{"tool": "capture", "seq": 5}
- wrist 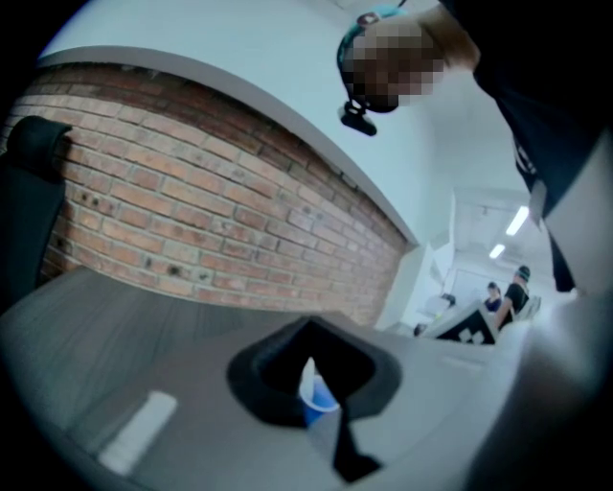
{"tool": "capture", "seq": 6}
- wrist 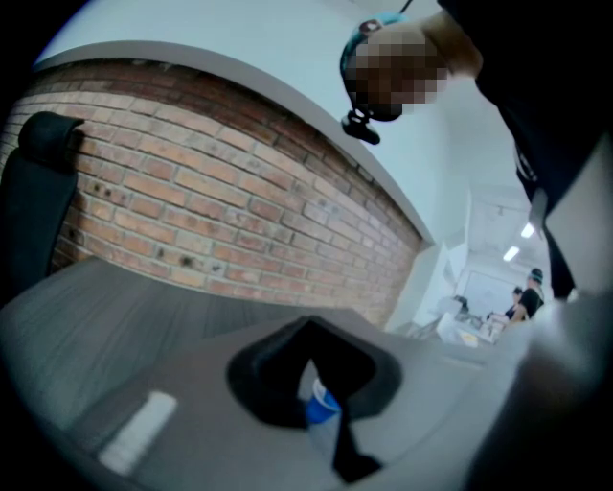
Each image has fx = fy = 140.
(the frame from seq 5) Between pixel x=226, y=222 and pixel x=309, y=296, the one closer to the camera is pixel x=226, y=222.
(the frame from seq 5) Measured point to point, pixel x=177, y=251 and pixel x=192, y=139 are 0.33 meters apart.
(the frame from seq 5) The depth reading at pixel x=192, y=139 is 0.29 meters.
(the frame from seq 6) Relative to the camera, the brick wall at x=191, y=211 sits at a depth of 0.34 meters.
